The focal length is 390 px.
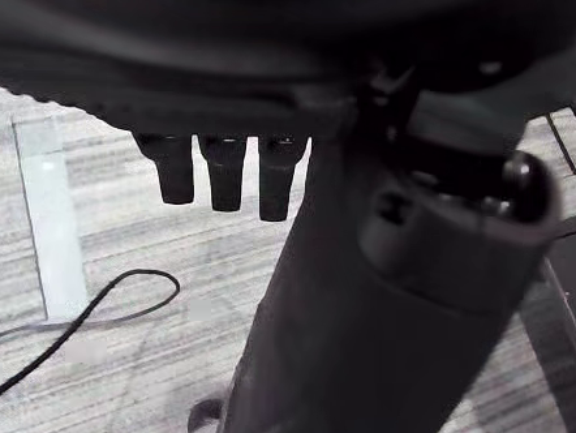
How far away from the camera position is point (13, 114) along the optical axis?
60.7 cm

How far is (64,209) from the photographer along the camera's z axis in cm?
58.6

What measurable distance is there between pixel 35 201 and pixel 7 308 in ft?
0.52

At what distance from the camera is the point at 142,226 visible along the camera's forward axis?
60.7cm

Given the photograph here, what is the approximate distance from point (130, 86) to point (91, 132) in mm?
660

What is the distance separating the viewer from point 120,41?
0.05 metres

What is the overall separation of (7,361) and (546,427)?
0.83 m

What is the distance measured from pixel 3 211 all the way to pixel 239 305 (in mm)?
379

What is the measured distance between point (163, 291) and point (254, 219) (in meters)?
0.18

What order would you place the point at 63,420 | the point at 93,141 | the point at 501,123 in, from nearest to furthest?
the point at 501,123
the point at 63,420
the point at 93,141

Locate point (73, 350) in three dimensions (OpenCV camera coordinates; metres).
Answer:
(-0.298, 0.186, 0.536)

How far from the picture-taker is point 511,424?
64.7 centimetres

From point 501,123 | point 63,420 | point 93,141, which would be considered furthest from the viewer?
point 93,141

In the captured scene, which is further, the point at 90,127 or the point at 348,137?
the point at 90,127

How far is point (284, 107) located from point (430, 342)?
42 millimetres

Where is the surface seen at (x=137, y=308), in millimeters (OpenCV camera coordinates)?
(-223, 137, 572)

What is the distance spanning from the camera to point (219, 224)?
0.64 meters

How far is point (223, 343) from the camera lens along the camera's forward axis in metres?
0.59

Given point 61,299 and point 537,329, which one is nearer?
point 61,299

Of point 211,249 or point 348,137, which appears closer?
point 348,137

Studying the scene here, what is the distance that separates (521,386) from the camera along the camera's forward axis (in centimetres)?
66.8

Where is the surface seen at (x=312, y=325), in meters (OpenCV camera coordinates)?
(0.004, 0.019, 0.069)

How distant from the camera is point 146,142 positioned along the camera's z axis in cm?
10.6
